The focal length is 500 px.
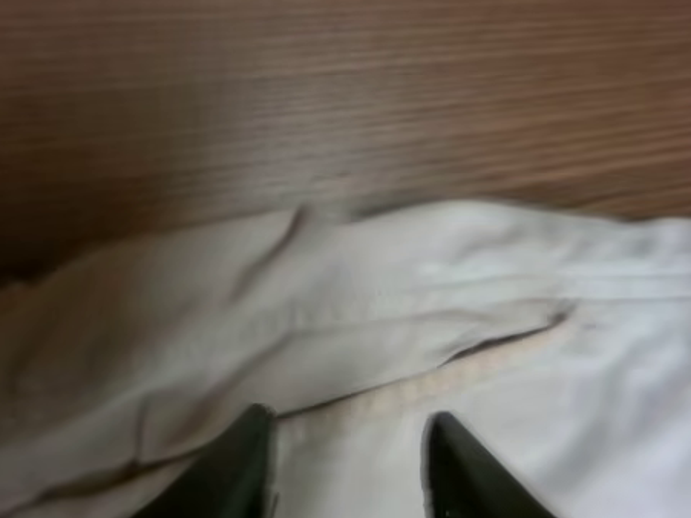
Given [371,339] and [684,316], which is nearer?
[371,339]

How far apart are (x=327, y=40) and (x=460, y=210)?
0.071m

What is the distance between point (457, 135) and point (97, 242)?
0.123 m

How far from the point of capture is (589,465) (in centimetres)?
18.8

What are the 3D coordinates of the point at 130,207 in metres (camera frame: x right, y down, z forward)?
(-0.064, -0.015, 0.148)

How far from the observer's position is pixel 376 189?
16.9cm

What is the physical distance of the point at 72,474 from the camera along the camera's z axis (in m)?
0.130

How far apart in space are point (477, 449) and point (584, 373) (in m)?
0.135

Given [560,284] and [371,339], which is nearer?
[371,339]

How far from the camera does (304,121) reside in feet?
0.530

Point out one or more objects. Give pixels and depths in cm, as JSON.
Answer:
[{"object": "cream cloth", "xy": [627, 330], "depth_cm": 19.1}]

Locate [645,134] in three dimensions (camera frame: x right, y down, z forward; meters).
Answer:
(0.124, -0.052, 0.201)

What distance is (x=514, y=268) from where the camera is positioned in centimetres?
17.6

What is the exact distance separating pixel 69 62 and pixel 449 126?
12.1cm

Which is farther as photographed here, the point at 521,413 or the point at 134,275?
the point at 521,413

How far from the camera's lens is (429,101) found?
0.570ft

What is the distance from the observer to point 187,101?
5.96 inches

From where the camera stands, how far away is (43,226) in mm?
142
